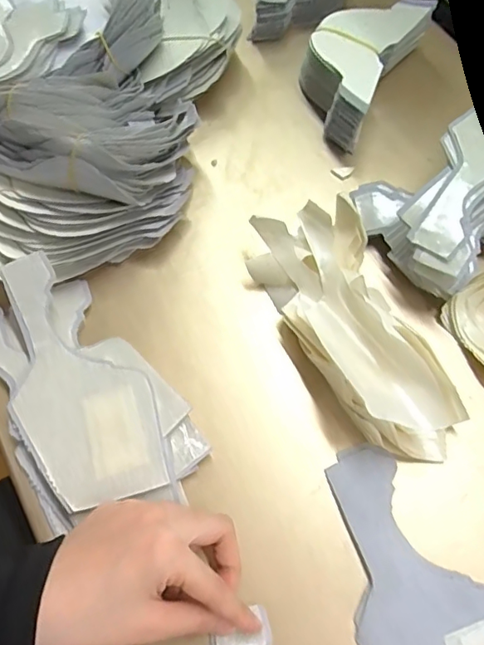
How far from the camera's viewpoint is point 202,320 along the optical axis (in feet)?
1.31

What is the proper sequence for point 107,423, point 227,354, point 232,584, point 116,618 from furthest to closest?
1. point 227,354
2. point 107,423
3. point 232,584
4. point 116,618

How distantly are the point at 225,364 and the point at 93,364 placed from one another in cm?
9.3

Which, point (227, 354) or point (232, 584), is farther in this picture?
point (227, 354)

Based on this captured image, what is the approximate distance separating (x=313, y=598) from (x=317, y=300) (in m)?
0.20

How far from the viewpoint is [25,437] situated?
0.35 metres

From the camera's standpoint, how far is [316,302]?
392 mm

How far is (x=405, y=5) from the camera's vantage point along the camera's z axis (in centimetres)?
45.9

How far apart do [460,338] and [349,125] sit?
195 millimetres

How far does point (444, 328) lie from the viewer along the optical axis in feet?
1.29

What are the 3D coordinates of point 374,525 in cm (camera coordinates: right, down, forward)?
(8.4, 12.8, 33.3)

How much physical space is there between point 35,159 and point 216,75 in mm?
185

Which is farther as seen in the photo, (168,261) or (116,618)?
(168,261)

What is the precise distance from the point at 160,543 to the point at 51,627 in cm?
6.5

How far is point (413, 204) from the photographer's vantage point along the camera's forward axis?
1.241ft

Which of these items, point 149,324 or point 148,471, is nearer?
point 148,471

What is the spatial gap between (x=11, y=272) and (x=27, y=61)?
0.755ft

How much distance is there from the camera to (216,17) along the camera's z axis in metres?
0.45

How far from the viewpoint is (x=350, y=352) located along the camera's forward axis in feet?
1.18

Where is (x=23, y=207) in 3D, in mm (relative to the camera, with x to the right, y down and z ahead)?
(-160, -85, 386)

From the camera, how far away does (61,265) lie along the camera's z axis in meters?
0.39

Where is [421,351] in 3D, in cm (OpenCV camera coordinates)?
(11.9, 1.9, 34.9)

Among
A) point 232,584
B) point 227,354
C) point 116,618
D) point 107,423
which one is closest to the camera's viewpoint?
point 116,618
